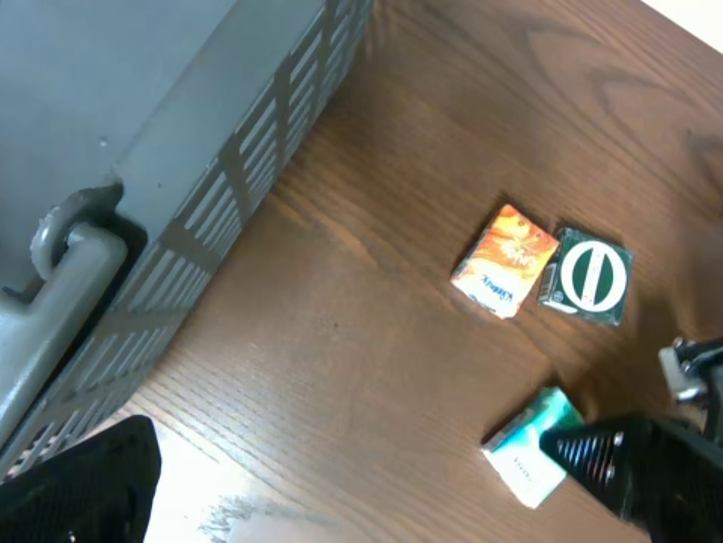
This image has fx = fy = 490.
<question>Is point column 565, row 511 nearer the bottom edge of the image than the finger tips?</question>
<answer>Yes</answer>
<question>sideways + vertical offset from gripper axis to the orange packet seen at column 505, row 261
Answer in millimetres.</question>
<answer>Right by 86 millimetres and down by 83 millimetres</answer>
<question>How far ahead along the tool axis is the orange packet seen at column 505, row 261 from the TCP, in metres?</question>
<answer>0.266 metres</answer>
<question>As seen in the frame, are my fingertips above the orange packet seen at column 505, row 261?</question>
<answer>No</answer>
